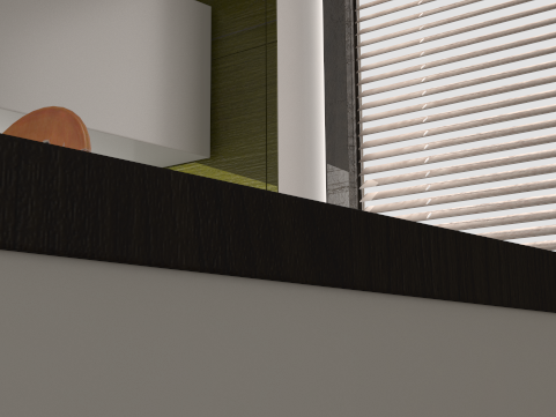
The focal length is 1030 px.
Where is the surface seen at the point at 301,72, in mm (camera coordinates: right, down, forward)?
(62, -366, 2733)

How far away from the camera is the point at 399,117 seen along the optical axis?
37.9 ft

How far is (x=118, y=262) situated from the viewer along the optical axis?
52cm

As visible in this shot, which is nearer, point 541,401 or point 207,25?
point 541,401

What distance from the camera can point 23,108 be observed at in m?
2.31

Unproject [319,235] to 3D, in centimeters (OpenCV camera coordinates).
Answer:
(3, 2, 65)

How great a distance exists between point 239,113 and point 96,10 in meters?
0.47

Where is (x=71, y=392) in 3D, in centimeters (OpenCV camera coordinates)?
(-10, 9, 49)

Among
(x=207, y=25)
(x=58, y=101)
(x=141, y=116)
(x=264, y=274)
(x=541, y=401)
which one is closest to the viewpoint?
(x=264, y=274)

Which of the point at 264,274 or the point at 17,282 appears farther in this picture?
the point at 264,274

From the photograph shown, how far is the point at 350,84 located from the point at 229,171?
0.40 meters

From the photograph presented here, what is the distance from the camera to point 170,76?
267 centimetres

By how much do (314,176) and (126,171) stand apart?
220 cm

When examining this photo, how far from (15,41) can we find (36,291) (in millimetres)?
1932

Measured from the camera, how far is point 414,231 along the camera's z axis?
732 mm

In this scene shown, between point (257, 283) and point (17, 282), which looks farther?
point (257, 283)

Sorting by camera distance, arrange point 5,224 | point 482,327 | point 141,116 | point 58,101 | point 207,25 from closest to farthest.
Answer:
point 5,224
point 482,327
point 58,101
point 141,116
point 207,25

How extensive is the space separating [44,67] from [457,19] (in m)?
1.01

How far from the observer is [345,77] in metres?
2.70

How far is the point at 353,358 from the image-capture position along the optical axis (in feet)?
2.19

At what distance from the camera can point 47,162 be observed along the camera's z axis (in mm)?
493

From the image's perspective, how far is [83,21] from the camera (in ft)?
8.10

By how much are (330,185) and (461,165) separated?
1.22 ft
